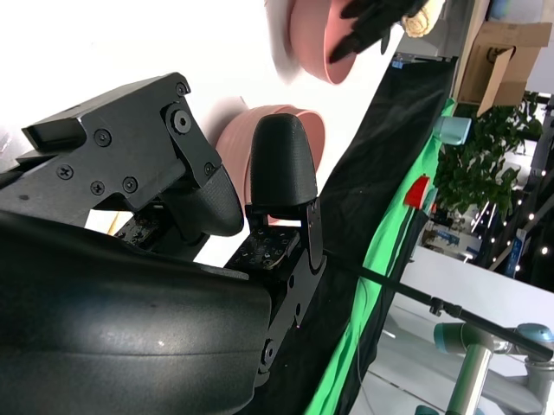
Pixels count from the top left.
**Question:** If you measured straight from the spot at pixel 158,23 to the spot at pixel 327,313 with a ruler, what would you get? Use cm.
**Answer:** 80.1

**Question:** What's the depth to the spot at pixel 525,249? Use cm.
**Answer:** 433.1

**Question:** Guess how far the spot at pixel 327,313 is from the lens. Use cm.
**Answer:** 89.6

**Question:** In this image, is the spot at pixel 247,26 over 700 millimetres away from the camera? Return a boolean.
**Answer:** false

